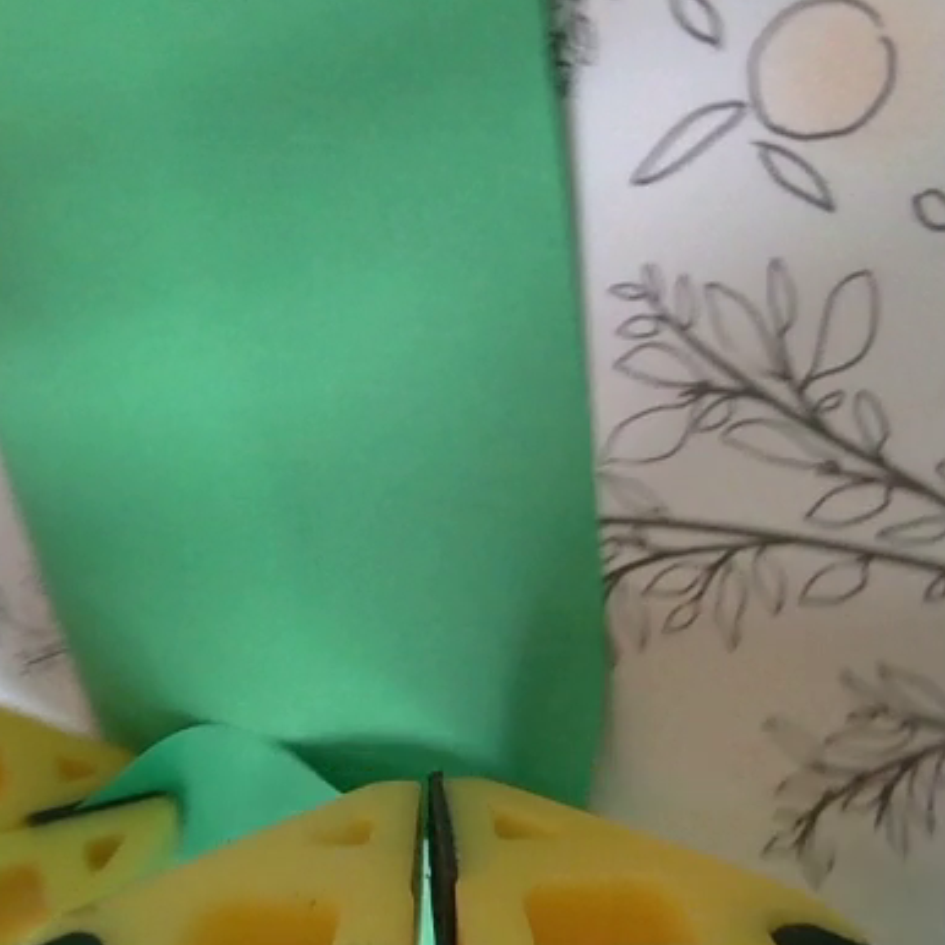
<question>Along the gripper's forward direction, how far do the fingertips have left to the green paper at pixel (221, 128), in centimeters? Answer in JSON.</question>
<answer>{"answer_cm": 3.2}</answer>
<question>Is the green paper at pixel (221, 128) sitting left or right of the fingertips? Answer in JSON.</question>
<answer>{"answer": "left"}</answer>
